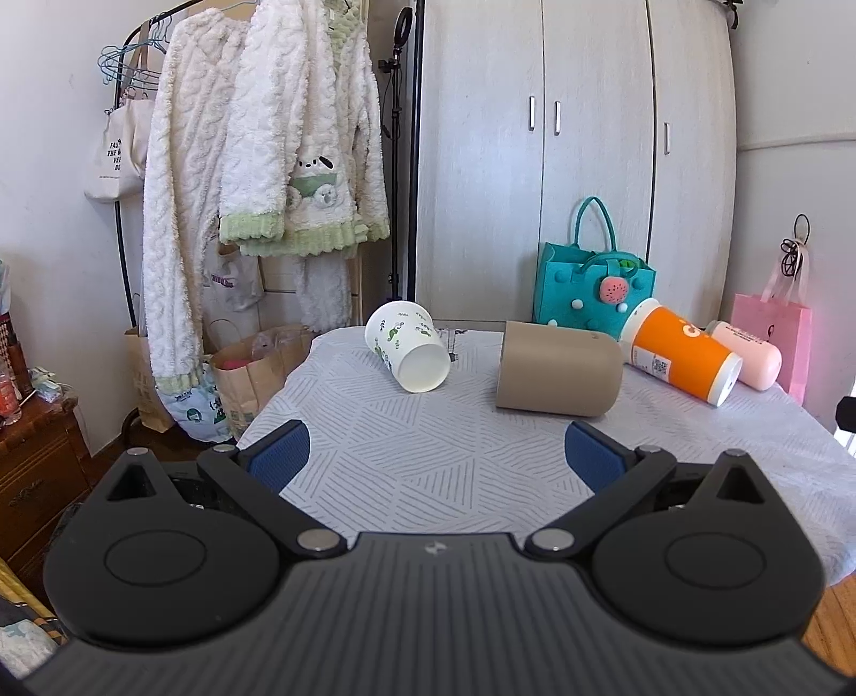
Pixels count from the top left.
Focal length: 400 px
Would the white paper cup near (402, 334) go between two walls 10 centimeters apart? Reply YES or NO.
YES.

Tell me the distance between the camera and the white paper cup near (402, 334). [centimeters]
36.2 centimeters.

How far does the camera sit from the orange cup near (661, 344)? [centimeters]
37.5 centimeters.

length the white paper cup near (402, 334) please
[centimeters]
9.7 centimeters.

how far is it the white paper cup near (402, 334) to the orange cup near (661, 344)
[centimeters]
27.2 centimeters.

